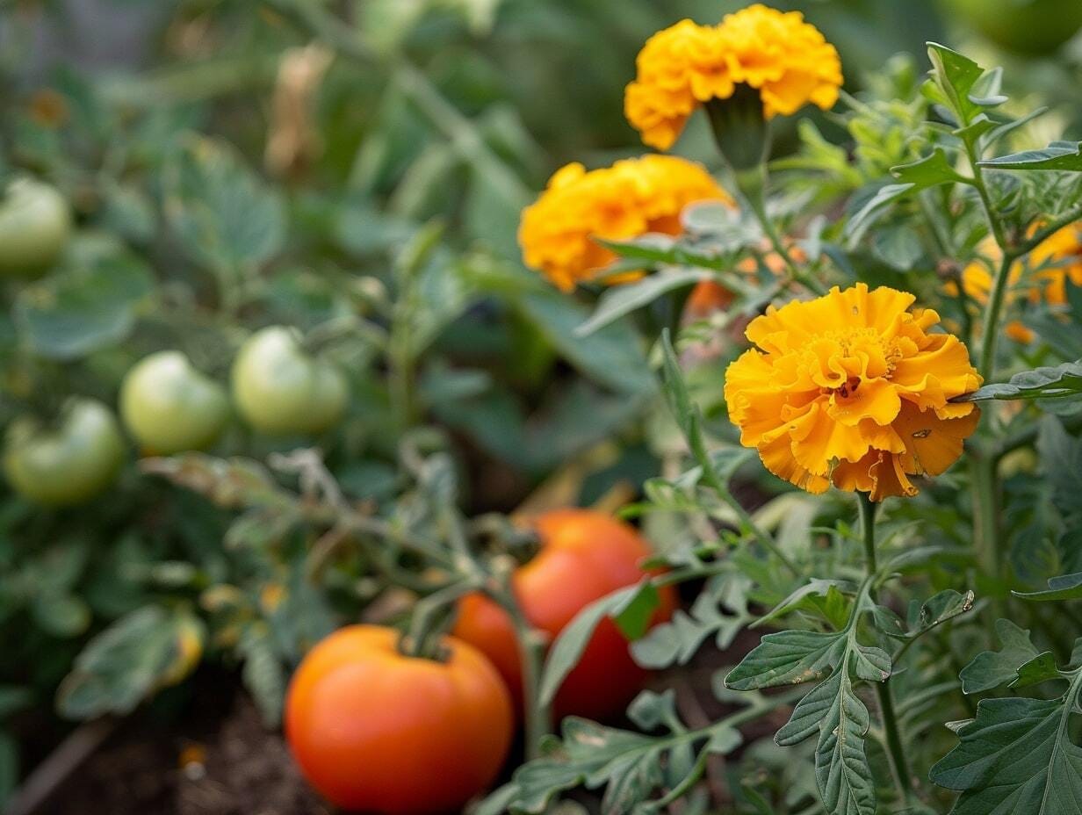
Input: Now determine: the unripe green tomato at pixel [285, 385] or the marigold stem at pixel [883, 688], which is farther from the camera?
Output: the unripe green tomato
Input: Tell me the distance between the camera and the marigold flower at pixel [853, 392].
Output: around 0.432 m
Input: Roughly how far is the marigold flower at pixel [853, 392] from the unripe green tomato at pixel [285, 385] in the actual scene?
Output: around 0.342 m
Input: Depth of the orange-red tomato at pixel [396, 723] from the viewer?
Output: around 0.617 m
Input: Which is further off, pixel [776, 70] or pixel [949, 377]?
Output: pixel [776, 70]
